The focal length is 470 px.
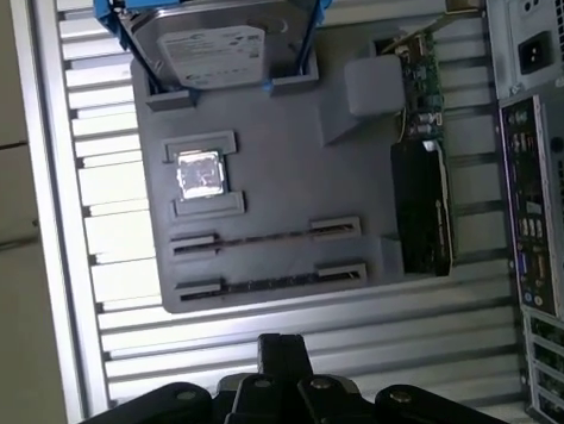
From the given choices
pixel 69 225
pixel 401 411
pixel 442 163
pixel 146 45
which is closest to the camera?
pixel 401 411

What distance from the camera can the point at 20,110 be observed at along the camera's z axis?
3.662 feet

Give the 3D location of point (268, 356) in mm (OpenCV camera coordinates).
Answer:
(-4, 43, 142)

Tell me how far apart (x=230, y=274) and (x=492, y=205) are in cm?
21.9

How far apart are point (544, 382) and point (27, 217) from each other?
44.74 inches

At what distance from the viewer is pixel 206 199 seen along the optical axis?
0.358 meters

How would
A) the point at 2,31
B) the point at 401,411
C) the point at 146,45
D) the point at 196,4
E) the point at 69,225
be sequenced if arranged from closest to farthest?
the point at 401,411 < the point at 196,4 < the point at 146,45 < the point at 69,225 < the point at 2,31

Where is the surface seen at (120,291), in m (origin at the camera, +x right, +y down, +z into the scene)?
(-0.130, 0.064, 0.372)

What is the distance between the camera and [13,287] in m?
1.142

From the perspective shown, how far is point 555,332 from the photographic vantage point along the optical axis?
0.348 m

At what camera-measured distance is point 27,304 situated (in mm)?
1147

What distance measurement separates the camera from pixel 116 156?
14.49 inches

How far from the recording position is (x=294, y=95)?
36.8 cm

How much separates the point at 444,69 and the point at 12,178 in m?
1.092

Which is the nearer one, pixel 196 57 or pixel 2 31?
pixel 196 57

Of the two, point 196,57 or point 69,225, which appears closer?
point 196,57

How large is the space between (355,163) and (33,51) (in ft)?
0.891

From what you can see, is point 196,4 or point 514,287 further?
point 514,287

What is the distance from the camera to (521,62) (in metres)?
0.365

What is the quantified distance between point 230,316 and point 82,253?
130 mm

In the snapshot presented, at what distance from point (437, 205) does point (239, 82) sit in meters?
0.165

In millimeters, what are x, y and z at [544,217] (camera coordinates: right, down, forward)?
(184, 4, 342)

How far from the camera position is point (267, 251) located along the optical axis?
37.2 cm
